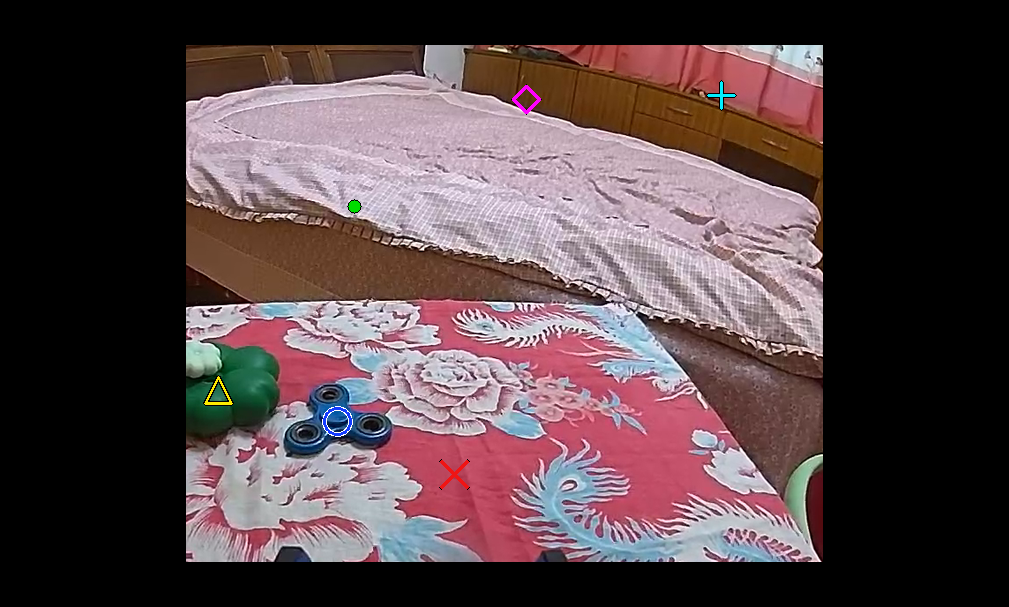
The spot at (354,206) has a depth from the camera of 106 cm.
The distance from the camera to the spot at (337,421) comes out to 35 cm.
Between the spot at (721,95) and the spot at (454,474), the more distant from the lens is the spot at (721,95).
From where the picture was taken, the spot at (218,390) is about 33 cm away.
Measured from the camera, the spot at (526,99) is 328 cm away.
